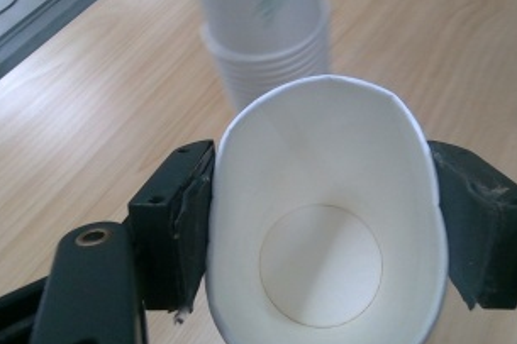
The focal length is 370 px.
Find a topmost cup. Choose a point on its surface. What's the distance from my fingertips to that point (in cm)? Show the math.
Where the fingertips would meet: pixel (329, 179), depth ≈ 11.2 cm
Topmost cup: pixel (260, 2), depth ≈ 17.0 cm
Forward = object depth - fingertip depth = 17.0 - 11.2 = 5.8 cm
Right of the fingertips ≈ -2.7 cm
Down from the fingertips ≈ -8.1 cm
Distance = √(forward² + right² + down²) = √(5.8² + (-2.7)² + (-8.1)²) = 10.3 cm
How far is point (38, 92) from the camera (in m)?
0.35
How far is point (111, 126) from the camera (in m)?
0.32
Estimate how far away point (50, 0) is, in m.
1.57
